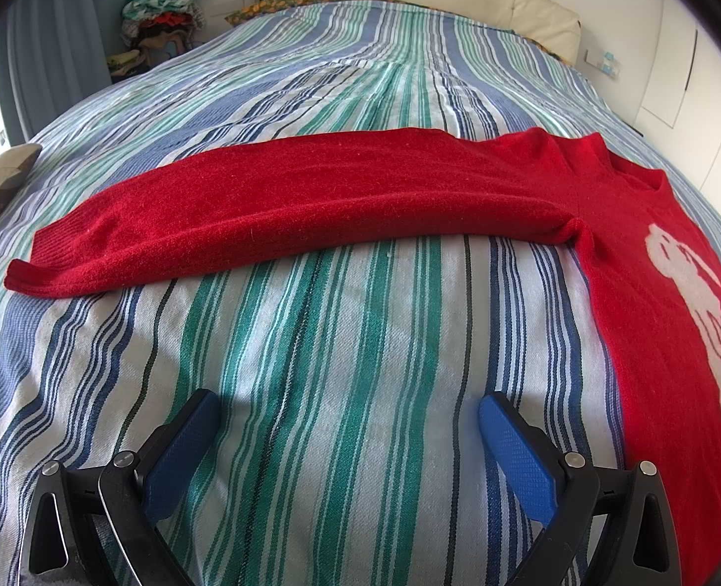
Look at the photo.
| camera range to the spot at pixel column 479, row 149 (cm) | 19.8 |
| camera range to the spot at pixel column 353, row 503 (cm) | 6.9 |
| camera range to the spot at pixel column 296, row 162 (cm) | 15.2 |
